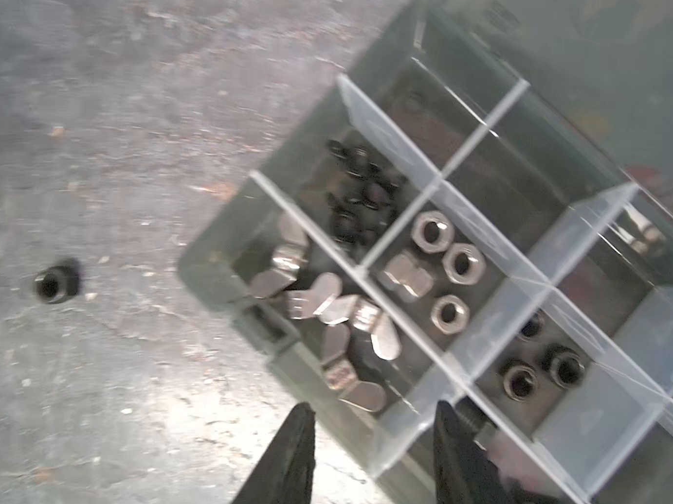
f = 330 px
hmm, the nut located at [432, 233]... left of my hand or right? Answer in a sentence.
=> With respect to the fingers, the nut located at [432, 233] is located on the right.
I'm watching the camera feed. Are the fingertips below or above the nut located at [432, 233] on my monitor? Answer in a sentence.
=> The fingertips appear below the nut located at [432, 233] in the frame.
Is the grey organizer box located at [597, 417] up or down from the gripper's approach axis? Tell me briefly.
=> Shift down.
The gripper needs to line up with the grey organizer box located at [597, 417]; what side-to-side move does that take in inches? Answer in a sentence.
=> Taken left-right from the claw, the grey organizer box located at [597, 417] is located 4.7 inches right.
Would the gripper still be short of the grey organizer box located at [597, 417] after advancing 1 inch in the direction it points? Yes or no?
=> yes
